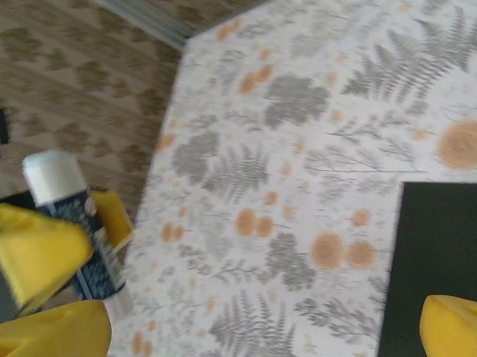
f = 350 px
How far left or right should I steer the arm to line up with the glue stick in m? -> left 0.097
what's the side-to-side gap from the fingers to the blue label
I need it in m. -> left 0.083
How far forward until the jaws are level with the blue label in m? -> 0.070
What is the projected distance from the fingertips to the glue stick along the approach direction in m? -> 0.080
